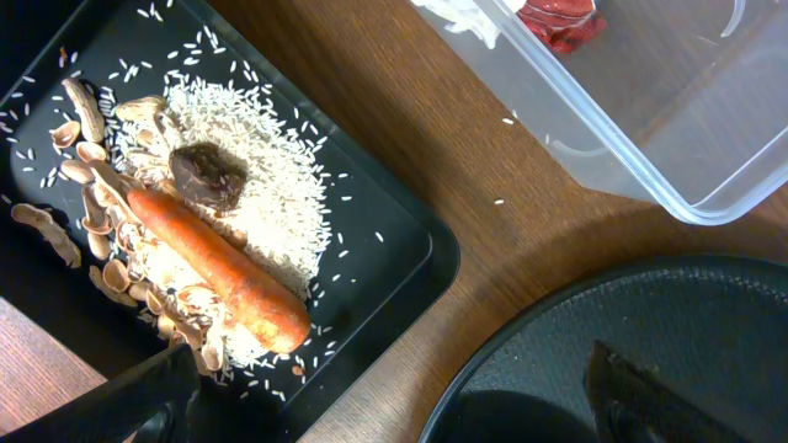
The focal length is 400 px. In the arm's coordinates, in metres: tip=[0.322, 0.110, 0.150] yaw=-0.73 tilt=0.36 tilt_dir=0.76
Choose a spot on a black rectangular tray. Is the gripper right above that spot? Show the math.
Black rectangular tray: at (398, 271)
Spot straight below the gripper: (386, 253)
Error right in the picture ≈ 0.007 m
Error up in the picture ≈ -0.011 m
Picture right, in the arm's axes = (cos(yaw), sin(yaw)) = (cos(-0.73), sin(-0.73)) = (0.745, -0.667)
Picture up, in the arm's axes = (-sin(yaw), cos(yaw)) = (0.667, 0.745)
Move = error right * picture right + error up * picture up = 0.007 * (0.745, -0.667) + (-0.011) * (0.667, 0.745) = (-0.002, -0.013) m
Goal = tip + move = (0.322, 0.110) + (-0.002, -0.013) = (0.320, 0.097) m
Distance to move = sqrt((-0.002)^2 + (-0.013)^2) = 0.013 m
Lined up (within 0.02 m)? 0.013 < 0.02, so yes
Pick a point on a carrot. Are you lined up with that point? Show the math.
Carrot: at (266, 308)
Spot straight below the gripper: (386, 253)
Error right in the picture ≈ -0.067 m
Error up in the picture ≈ -0.026 m
Picture right, in the arm's axes = (cos(yaw), sin(yaw)) = (cos(-0.73), sin(-0.73)) = (0.745, -0.667)
Picture up, in the arm's axes = (-sin(yaw), cos(yaw)) = (0.667, 0.745)
Move = error right * picture right + error up * picture up = -0.067 * (0.745, -0.667) + (-0.026) * (0.667, 0.745) = (-0.067, 0.025) m
Goal = tip + move = (0.322, 0.110) + (-0.067, 0.025) = (0.255, 0.135) m
Distance to move = sqrt((-0.067)^2 + 0.025^2) = 0.072 m
Lined up (within 0.02 m)? 0.072 >= 0.02, so no
